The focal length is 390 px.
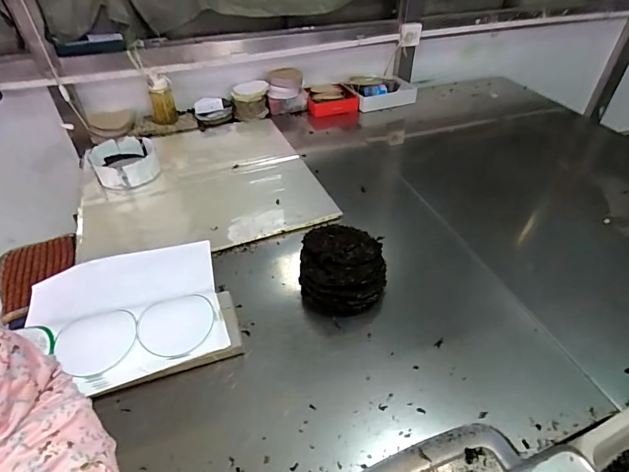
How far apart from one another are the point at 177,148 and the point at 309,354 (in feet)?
3.570

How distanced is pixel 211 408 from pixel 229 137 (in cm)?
109.4

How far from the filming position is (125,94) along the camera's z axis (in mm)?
1391

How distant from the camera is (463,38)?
2.023m

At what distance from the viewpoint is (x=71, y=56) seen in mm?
1288

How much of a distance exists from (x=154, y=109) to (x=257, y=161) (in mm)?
448

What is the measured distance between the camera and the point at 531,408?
73.4 cm

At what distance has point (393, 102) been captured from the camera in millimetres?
1770

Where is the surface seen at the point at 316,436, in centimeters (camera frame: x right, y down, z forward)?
(0.4, 36.2, 70.1)

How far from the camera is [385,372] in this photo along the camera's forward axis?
2.603 ft

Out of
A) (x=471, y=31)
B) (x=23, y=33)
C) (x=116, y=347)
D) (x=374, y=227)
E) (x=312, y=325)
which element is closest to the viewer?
(x=116, y=347)

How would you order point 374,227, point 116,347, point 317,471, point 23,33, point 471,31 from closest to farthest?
point 317,471 → point 116,347 → point 23,33 → point 374,227 → point 471,31

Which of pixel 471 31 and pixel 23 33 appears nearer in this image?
pixel 23 33

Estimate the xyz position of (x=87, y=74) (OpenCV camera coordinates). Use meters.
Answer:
(-0.776, -0.553, 1.330)

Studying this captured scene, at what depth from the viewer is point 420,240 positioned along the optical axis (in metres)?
1.623

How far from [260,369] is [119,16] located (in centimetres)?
129.5

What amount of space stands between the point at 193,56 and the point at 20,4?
0.494 meters

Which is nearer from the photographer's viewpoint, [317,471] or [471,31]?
[317,471]

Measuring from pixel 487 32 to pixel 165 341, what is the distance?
219.6cm

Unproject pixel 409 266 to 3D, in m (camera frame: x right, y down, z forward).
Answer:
(0.423, 0.133, 1.724)

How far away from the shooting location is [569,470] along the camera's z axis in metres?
0.409

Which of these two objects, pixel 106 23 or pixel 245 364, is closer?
pixel 245 364

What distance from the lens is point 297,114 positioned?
5.345ft
